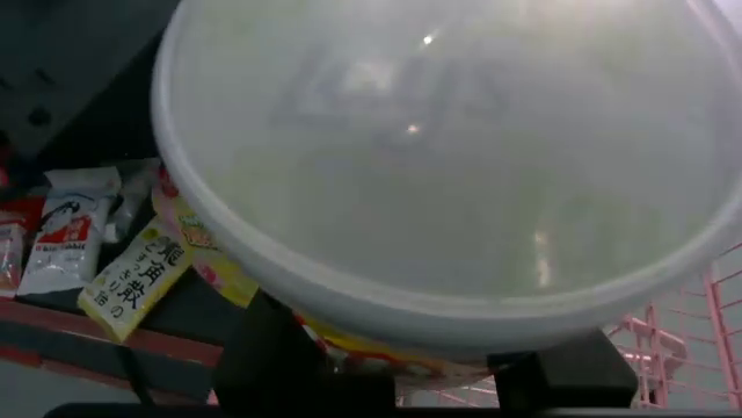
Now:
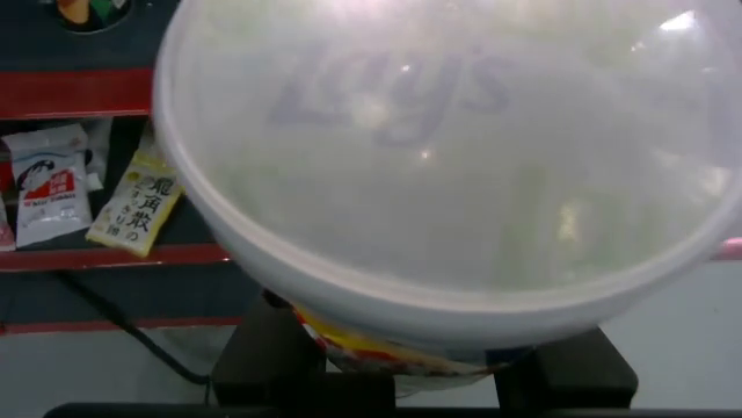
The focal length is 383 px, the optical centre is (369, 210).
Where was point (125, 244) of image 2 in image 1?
[106, 320]
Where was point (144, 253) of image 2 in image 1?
[122, 337]
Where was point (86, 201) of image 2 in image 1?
[95, 255]
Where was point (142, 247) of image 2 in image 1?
[121, 329]
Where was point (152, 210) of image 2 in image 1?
[150, 282]
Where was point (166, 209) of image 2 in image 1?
[165, 284]
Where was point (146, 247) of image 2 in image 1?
[127, 330]
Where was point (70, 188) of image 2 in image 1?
[81, 238]
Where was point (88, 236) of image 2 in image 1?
[79, 299]
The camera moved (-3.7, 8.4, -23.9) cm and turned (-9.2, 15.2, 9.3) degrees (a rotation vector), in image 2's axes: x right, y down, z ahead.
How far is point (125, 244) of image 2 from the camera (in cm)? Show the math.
Match in image 1: (106, 320)
Lens distortion: small
With the camera's turn undone = (106, 320) rotated by (9.2, -15.2, -9.3) degrees = (-38, 333)
Disparity in x = -38 - 125 = -163 px
Pixels from centre = -38 - 369 = -407 px
Depth = (focal length * move right - pixels from centre * move ahead) / disparity = (383 * (-3.7) - (-407) * (-23.9)) / (-163) = (-1417.1 - 9727.3) / (-163) = -11144.4 / (-163) = 68.4 cm
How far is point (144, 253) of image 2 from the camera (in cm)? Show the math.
Match in image 1: (122, 337)
Lens distortion: small
With the camera's turn undone = (122, 337) rotated by (9.2, -15.2, -9.3) degrees = (-9, 346)
Disparity in x = -9 - 144 = -153 px
Pixels from centre = -9 - 369 = -378 px
Depth = (focal length * move right - pixels from centre * move ahead) / disparity = (383 * (-3.7) - (-378) * (-23.9)) / (-153) = (-1417.1 - 9034.2) / (-153) = -10451.3 / (-153) = 68.3 cm
